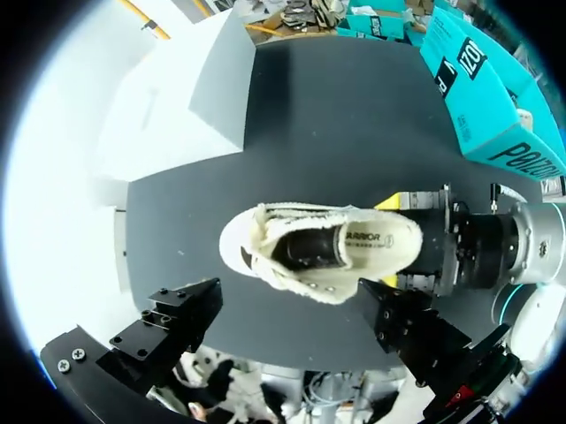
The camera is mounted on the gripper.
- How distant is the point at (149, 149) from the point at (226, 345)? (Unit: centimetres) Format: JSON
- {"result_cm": 37.8}
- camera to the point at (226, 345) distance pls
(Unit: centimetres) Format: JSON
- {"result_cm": 28.8}
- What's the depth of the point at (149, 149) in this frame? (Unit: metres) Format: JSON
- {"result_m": 0.221}
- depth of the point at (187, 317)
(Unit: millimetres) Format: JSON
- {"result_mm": 65}
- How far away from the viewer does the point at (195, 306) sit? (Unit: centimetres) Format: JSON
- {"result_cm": 7.4}
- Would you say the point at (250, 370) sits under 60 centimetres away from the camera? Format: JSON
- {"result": false}
